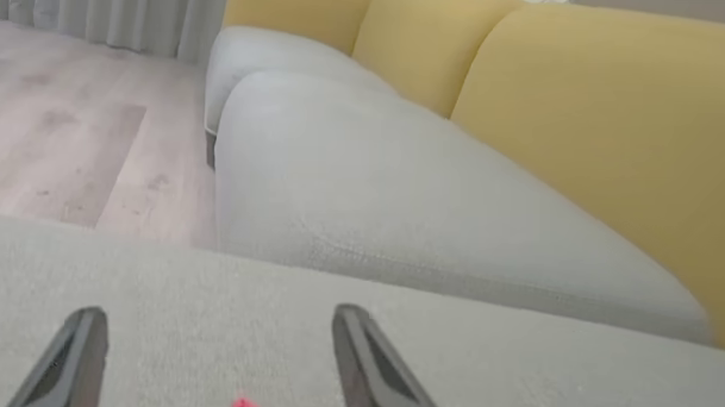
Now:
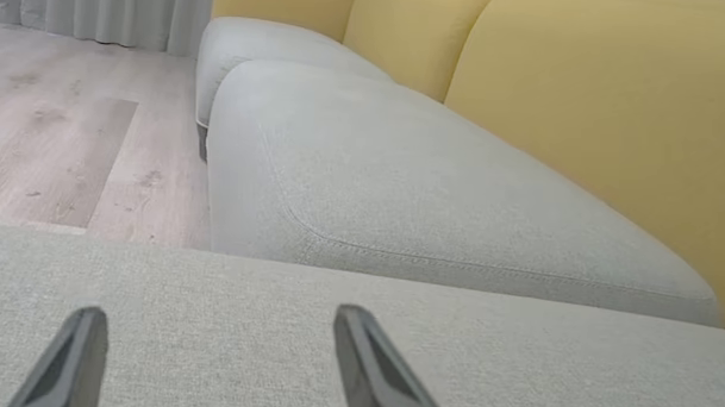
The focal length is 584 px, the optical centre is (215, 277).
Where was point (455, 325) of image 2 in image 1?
[456, 331]
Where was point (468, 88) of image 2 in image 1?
[474, 106]
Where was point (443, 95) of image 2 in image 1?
[449, 112]
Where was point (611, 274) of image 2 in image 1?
[607, 291]
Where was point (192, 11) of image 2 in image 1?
[203, 18]
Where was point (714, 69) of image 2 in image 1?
[714, 97]
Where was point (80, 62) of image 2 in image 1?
[91, 65]
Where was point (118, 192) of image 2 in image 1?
[126, 194]
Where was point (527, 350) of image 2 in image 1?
[524, 357]
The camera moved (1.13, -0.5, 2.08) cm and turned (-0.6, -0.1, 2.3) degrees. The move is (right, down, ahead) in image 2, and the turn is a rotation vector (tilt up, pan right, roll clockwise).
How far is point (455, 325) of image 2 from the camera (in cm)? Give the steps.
In image 1: (456, 331)
Lens distortion: small
With the camera's turn undone = (456, 331) rotated by (0.6, 0.1, -2.3) degrees = (459, 315)
Parallax in y = 315 − 325 = -10 px
Pixels from centre = 315 − 277 = 38 px
Depth = (focal length × move down − pixels from centre × move ahead) ÷ parallax = (584 × (-0.5) − 38 × 2.08) ÷ (-10) = (-292 − 79.04) ÷ (-10) = -371.04 ÷ (-10) = 37.1 cm
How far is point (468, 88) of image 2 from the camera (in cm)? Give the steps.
In image 1: (474, 106)
Lens distortion: small
With the camera's turn undone = (474, 106) rotated by (0.6, 0.1, -2.3) degrees = (469, 89)
Parallax in x = 469 − 468 = 1 px, too small to triangulate
Depth ≈ 147.5 cm
